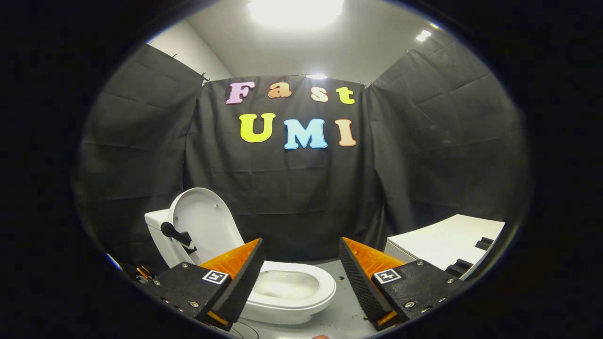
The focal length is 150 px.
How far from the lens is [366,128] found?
51.49 inches

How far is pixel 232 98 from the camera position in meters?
1.205

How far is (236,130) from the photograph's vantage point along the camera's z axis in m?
1.187

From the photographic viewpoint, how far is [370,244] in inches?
42.07

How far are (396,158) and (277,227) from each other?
1120mm

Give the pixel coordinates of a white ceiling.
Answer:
[330,46]

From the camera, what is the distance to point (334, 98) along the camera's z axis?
1.382 m

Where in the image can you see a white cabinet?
[447, 242]

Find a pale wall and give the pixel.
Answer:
(189, 49)

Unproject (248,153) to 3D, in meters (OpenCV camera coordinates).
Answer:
(-0.474, -0.176, 1.185)

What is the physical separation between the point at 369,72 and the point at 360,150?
226.5 cm

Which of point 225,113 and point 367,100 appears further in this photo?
point 367,100

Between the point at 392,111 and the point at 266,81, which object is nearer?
the point at 392,111

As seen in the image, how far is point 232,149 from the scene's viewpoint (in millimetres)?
1151

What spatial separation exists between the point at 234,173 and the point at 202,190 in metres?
0.707

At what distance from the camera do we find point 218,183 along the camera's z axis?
1.088 meters

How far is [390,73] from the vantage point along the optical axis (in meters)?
0.933

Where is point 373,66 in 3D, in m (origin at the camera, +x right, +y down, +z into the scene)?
(1.268, -2.273, 1.927)

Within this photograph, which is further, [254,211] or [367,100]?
[367,100]

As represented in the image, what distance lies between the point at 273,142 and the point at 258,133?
17.3 centimetres
